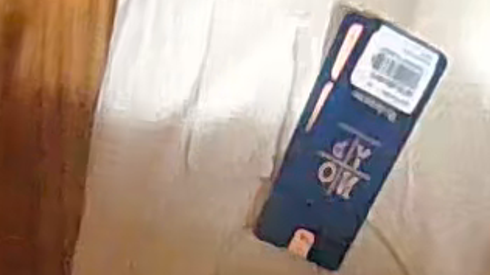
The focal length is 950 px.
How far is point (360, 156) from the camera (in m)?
0.465
